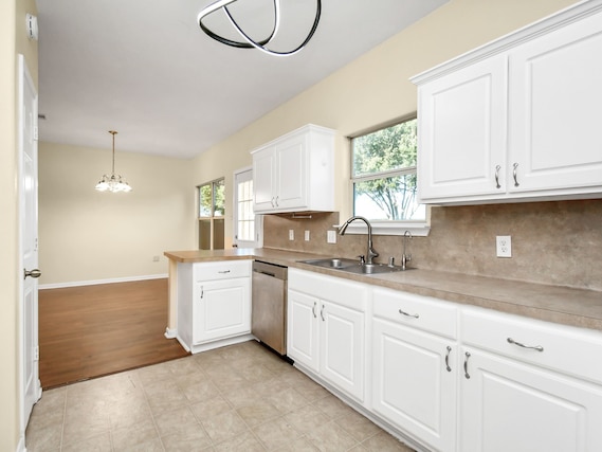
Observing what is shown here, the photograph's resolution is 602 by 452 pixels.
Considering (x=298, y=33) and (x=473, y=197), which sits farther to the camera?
(x=298, y=33)

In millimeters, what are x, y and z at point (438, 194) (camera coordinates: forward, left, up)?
(1800, -774, 179)

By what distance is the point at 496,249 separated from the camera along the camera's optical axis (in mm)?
1839

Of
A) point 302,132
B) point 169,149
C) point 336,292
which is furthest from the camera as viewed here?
point 169,149

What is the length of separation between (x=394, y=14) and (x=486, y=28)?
2.06 feet

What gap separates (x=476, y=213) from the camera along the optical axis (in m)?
1.94

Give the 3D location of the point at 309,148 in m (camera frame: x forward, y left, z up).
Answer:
(2.87, -0.07, 0.70)

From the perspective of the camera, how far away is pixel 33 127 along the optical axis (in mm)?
2007

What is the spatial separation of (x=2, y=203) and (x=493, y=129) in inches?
92.5

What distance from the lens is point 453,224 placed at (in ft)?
6.76

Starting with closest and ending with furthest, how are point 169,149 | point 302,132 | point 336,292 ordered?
point 336,292
point 302,132
point 169,149

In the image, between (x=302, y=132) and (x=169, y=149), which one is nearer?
(x=302, y=132)

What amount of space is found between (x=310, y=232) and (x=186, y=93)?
2070 millimetres

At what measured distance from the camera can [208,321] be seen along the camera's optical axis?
9.43ft

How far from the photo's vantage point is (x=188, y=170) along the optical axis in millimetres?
7059

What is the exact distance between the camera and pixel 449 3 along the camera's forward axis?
2.12 metres

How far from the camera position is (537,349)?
1.16 m

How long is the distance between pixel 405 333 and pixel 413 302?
176 mm

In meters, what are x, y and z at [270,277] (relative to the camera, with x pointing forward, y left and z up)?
(2.81, 0.27, -0.46)

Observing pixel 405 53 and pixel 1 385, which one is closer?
pixel 1 385

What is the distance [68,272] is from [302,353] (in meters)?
5.41

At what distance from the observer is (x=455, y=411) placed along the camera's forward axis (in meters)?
1.43

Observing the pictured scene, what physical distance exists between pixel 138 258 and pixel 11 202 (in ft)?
17.7
